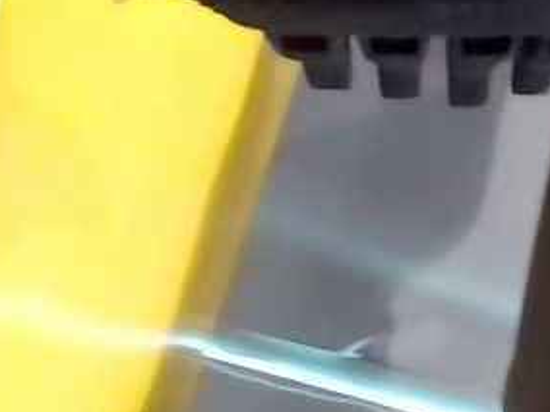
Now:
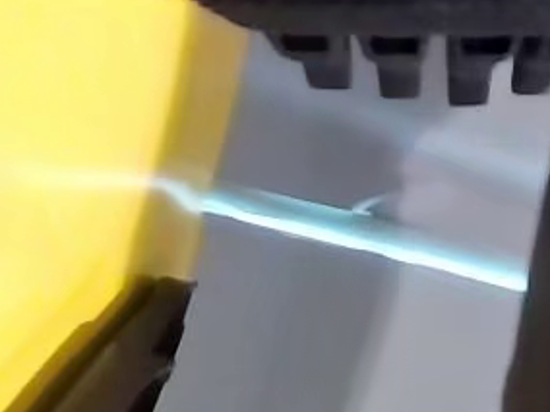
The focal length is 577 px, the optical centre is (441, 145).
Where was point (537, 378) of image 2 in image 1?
on the gripper
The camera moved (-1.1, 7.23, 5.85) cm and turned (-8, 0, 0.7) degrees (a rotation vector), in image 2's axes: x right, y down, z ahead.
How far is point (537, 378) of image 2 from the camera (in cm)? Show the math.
Match in image 1: it moves with the camera, so can't triangulate
Depth by eye ≈ 7.3 cm
